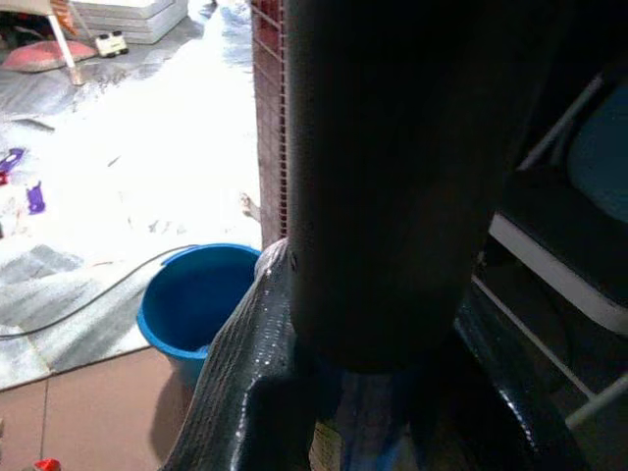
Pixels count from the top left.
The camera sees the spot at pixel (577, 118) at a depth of 85 centimeters.
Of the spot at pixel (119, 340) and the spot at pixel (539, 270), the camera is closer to the spot at pixel (539, 270).
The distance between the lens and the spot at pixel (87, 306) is 102 centimeters.
